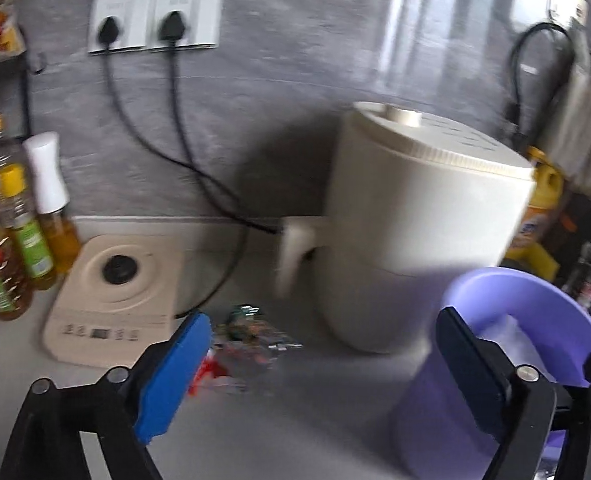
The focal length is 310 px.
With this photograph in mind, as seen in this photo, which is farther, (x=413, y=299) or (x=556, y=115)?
(x=556, y=115)

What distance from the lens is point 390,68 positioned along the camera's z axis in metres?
0.37

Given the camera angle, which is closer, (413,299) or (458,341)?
(458,341)

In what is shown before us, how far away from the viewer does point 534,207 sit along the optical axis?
45.5cm

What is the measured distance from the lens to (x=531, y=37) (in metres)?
0.33

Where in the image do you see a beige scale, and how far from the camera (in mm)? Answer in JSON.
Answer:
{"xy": [116, 292], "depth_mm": 344}

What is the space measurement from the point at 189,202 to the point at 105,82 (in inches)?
8.68

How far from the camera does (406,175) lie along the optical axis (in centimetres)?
22.7

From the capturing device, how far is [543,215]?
473mm

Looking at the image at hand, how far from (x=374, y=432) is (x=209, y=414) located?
168 millimetres

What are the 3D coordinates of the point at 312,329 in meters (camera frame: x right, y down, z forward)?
(0.020, 0.113, 0.377)

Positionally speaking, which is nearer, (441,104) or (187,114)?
(187,114)

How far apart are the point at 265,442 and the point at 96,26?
0.51m

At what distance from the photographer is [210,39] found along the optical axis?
30.5 cm

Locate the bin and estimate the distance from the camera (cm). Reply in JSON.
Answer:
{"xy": [548, 302], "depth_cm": 22.6}

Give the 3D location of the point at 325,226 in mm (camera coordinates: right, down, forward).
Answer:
(33, -15, 336)

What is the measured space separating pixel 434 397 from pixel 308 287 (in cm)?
26.5

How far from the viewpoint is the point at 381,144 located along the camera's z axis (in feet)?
0.80

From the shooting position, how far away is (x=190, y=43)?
0.999 feet
